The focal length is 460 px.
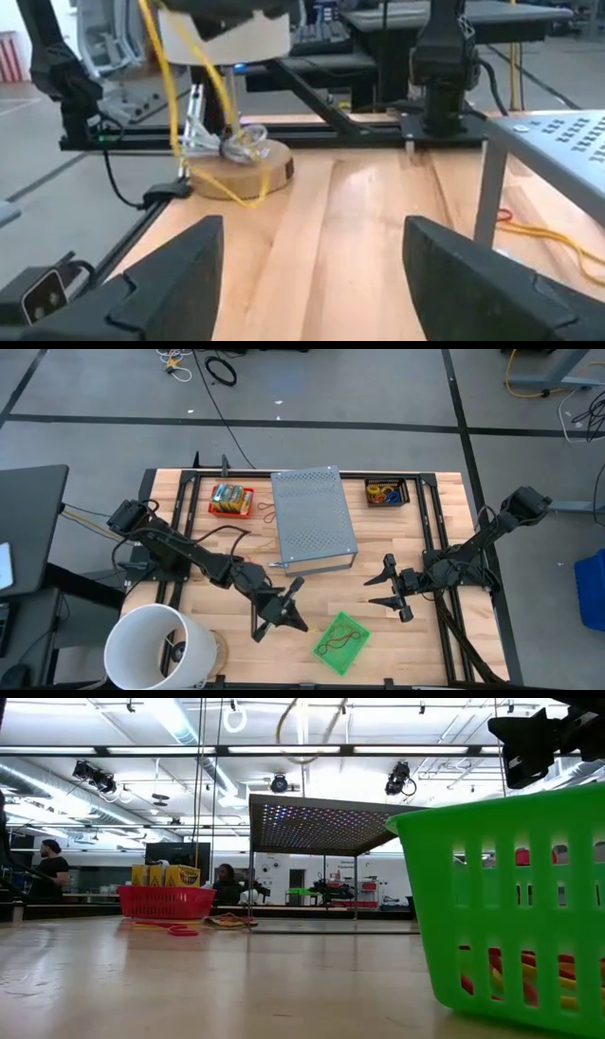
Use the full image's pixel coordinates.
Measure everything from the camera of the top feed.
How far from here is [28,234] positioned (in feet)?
6.963

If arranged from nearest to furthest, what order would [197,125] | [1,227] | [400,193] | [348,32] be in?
[400,193] < [197,125] < [1,227] < [348,32]

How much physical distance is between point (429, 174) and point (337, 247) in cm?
21.5

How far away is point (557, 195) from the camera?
0.547m

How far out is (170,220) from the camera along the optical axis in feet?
1.743

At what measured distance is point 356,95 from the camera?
3.525 ft

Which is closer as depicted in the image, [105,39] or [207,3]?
[207,3]

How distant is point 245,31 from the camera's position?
503 millimetres

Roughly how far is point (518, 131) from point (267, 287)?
24.0cm

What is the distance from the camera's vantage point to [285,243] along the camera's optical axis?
0.477 m

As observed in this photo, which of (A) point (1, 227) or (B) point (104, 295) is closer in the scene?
(B) point (104, 295)

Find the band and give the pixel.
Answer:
[172, 80]

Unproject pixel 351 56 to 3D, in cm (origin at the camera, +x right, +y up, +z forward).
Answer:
(11.3, 27.3, 109.5)

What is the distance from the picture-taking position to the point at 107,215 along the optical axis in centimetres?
227.7

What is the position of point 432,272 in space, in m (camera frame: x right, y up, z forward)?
(0.026, -0.020, 0.095)

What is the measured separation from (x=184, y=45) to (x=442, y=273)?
1.555 ft

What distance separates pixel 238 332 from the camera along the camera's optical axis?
36.1 centimetres

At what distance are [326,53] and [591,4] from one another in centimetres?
483.4
